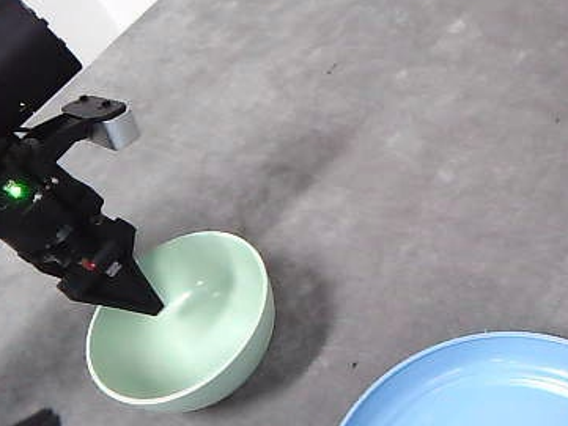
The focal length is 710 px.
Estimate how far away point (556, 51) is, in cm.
58.4
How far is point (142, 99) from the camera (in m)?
0.776
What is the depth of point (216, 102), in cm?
71.9
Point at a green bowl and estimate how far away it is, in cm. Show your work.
Location: (177, 360)
Endpoints: (121, 401), (254, 249)
Size in pixels = sqrt((254 - 121)**2 + (401 - 249)**2) = 202 px
Physical size ~ 13.7 cm
Distance = focal length * physical size / size in pixels = 710 * 13.7 / 202 = 48.2 cm
